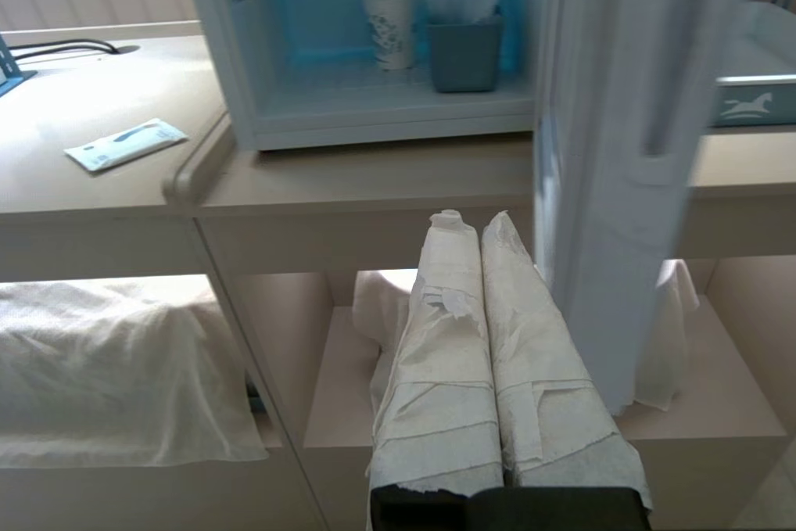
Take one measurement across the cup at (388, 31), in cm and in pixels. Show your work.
Physical span ~ 5.4 cm
Edges: (371, 31), (414, 31)
Span in the image = 414 - 371 = 43 px
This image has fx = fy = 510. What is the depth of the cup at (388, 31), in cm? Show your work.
Depth = focal length * physical span / span in the image = 510 * 5.4 / 43 = 64.0 cm
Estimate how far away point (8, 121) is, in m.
0.751
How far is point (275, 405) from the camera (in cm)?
80.1
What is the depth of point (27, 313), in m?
0.898
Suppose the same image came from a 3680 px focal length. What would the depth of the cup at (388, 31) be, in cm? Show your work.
Depth = focal length * physical span / span in the image = 3680 * 5.4 / 43 = 462.1 cm
